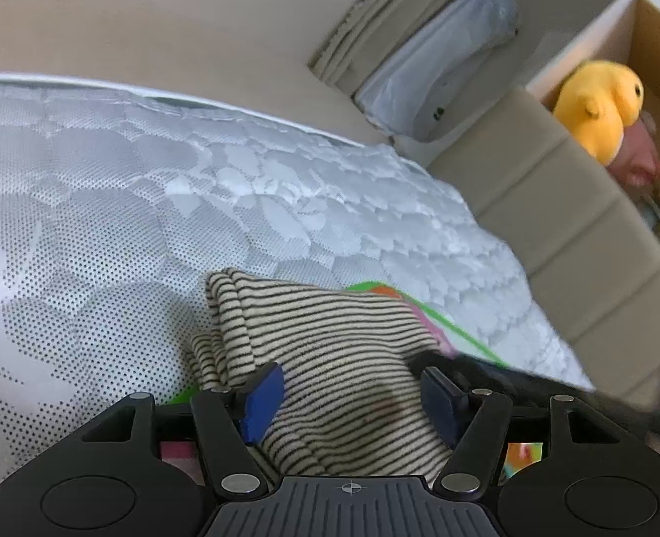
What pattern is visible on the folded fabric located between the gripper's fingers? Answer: The fabric has thin dark stripes on a light background.
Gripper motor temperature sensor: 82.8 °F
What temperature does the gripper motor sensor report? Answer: 82.8 °F
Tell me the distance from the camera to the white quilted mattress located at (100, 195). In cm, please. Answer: 20.1cm
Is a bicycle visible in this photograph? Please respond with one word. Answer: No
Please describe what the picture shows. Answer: A black robotic gripper with blue pads is positioned around a piece of folded fabric on a white quilted mattress, with a beige padded panel and a yellow toy in the background.
